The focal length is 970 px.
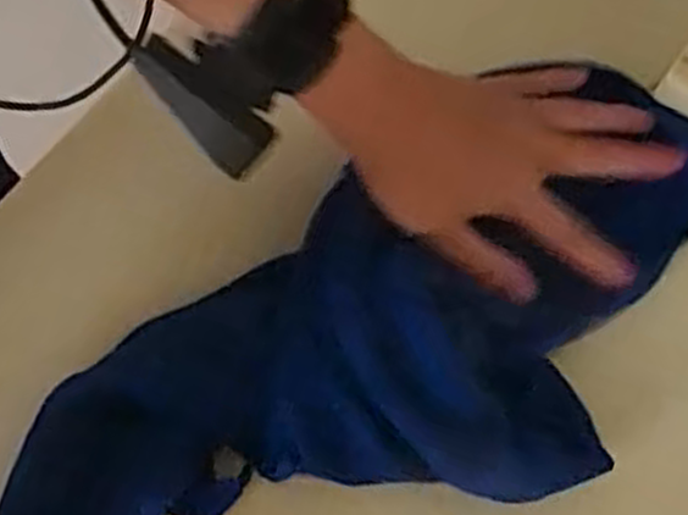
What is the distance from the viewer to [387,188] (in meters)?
0.437

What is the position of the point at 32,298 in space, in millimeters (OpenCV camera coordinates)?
(-154, 21, 481)

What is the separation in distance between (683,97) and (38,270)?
0.324 metres

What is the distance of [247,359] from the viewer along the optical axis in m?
0.429

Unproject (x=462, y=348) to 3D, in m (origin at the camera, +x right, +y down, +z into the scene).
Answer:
(0.054, 0.041, 0.438)

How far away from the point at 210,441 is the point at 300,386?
0.047 meters

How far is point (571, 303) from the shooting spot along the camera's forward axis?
455 mm

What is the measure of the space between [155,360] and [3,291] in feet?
0.336

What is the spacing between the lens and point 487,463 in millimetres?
429

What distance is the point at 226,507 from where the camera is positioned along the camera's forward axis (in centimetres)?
43.5

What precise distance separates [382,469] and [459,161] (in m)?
0.142

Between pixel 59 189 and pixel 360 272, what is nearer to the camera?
pixel 360 272

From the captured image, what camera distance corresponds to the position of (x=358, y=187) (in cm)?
43.9

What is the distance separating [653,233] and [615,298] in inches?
1.44

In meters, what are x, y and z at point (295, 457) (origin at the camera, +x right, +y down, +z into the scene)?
(-0.021, 0.089, 0.429)

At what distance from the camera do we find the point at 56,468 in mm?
422

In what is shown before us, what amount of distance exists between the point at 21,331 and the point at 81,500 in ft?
0.329

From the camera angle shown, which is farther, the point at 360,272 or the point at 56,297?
the point at 56,297

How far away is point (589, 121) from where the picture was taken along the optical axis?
1.524ft

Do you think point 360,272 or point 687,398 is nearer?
point 360,272

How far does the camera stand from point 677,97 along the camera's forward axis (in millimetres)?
467
